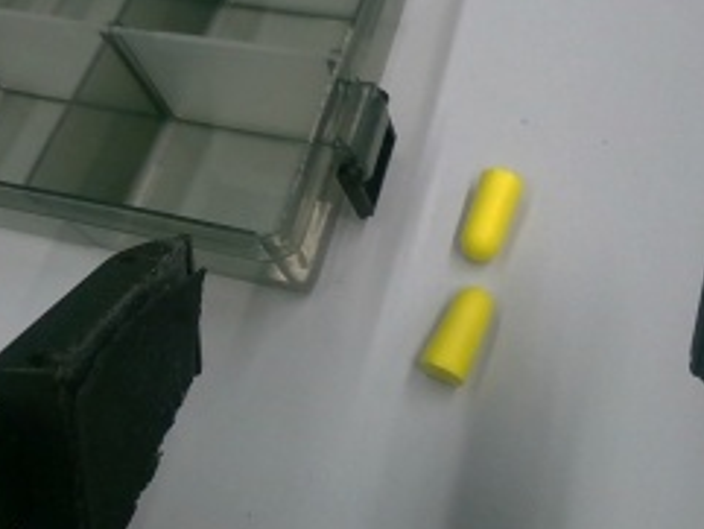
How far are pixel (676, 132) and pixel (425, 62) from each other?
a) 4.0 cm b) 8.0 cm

b)

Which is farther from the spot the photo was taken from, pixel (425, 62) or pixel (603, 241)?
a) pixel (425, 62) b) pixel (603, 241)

a)

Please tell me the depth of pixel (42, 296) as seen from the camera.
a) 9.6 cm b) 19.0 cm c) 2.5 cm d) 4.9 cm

b)

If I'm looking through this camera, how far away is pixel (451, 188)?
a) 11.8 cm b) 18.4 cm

b)

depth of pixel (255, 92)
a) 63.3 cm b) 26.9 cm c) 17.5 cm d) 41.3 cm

c)

